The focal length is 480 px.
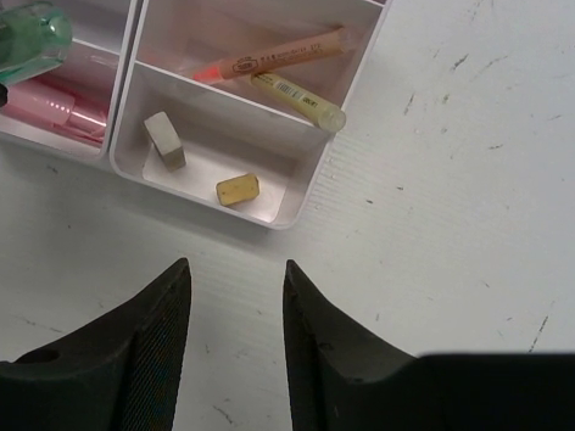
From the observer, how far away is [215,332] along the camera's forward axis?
0.29 metres

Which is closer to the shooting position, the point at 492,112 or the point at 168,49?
the point at 168,49

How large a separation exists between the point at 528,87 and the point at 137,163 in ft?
0.85

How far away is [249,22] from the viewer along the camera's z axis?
9.53 inches

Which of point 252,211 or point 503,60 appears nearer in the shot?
point 252,211

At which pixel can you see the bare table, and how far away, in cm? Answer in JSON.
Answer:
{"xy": [500, 162], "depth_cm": 32.1}

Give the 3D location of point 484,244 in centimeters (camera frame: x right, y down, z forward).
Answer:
(12.8, 1.9, 31.8)

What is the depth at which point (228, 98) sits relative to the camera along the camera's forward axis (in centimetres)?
20.9

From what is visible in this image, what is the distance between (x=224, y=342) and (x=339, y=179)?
4.92 inches

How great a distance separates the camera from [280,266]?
0.984ft

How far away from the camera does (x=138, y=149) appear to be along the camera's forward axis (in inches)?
10.20

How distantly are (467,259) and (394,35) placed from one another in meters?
0.15

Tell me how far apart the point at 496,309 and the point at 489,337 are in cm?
1.9

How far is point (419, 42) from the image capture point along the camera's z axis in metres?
0.32

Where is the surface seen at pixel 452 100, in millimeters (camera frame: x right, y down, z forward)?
(107, -75, 318)

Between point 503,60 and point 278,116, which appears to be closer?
point 278,116

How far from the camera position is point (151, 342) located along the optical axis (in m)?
0.09

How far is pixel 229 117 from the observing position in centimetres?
24.4
